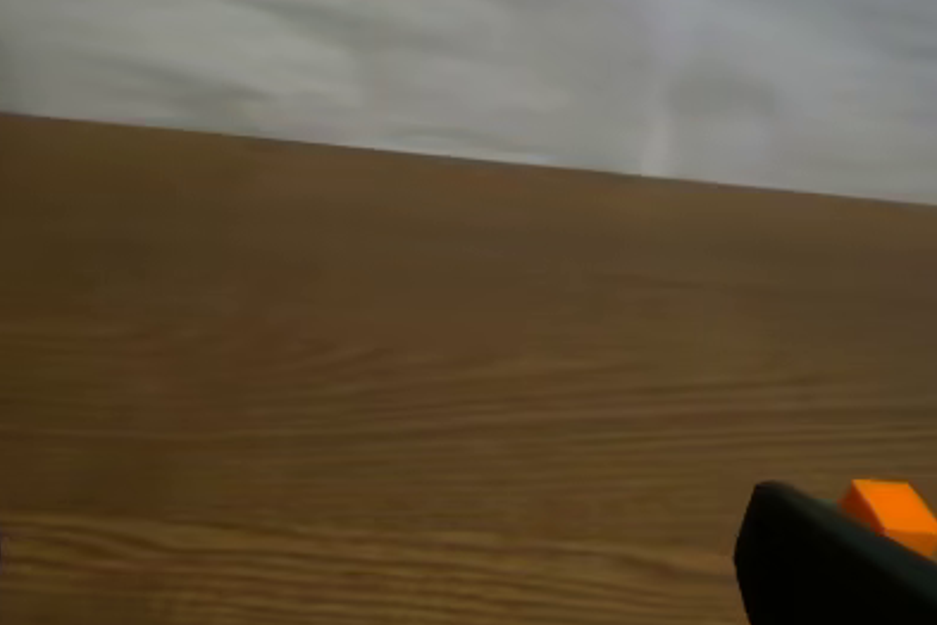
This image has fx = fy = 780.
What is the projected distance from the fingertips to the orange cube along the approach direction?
7.0 inches
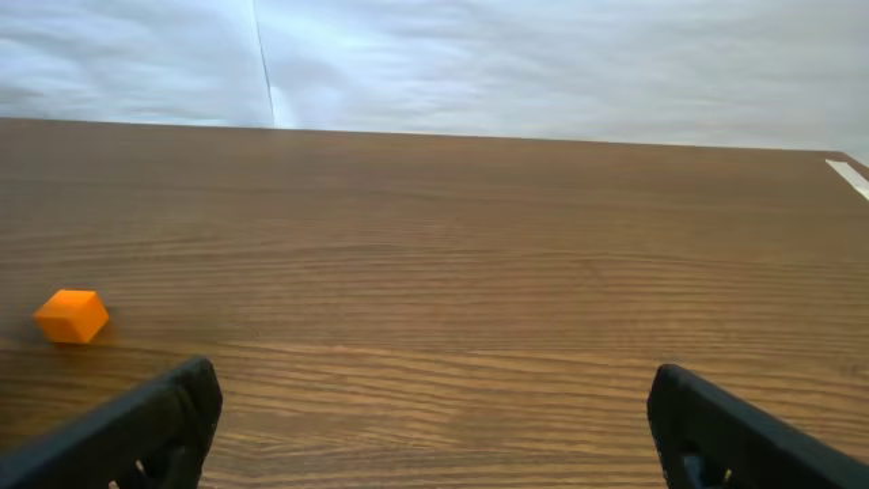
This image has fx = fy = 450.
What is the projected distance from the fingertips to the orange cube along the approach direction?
6.5 inches
